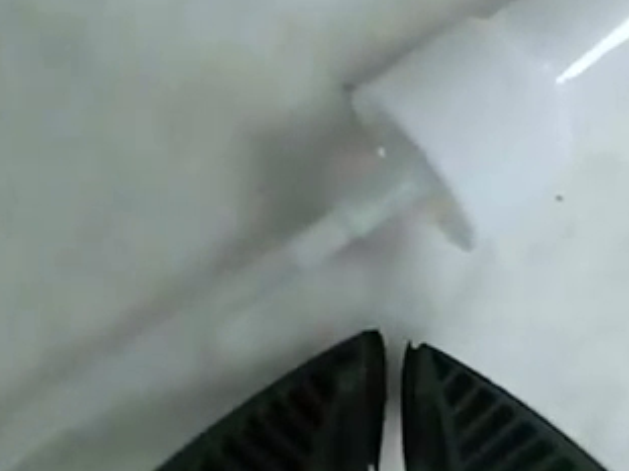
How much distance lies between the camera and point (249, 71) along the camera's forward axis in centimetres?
15.6

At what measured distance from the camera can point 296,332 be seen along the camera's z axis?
0.517 feet

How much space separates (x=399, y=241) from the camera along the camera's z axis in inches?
6.26

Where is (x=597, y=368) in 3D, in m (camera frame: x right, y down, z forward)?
(0.053, 0.025, 0.164)

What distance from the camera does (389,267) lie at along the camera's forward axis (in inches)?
6.26

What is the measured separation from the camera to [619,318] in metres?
0.165

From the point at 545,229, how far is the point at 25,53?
0.091m

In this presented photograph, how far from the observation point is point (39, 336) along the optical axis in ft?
0.502

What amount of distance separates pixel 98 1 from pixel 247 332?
0.190 ft

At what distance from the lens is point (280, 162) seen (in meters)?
0.156

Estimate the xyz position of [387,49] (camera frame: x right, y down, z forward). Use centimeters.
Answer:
(1.3, -3.2, 15.8)

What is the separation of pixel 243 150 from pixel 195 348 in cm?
3.4

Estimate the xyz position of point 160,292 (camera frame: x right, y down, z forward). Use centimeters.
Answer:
(-2.5, 0.9, 15.5)

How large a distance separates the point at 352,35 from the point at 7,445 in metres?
0.087

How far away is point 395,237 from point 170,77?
4.5 cm

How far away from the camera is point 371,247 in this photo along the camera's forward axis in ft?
0.520

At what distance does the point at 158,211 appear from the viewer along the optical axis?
154 millimetres
